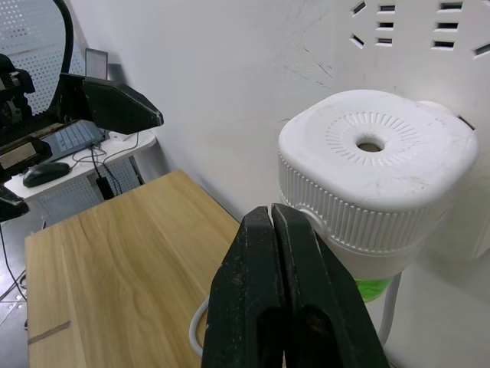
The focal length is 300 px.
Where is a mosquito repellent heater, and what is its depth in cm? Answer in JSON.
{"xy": [375, 162], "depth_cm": 9.0}
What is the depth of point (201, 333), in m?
0.315
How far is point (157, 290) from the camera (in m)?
0.375
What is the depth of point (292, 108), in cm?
24.7
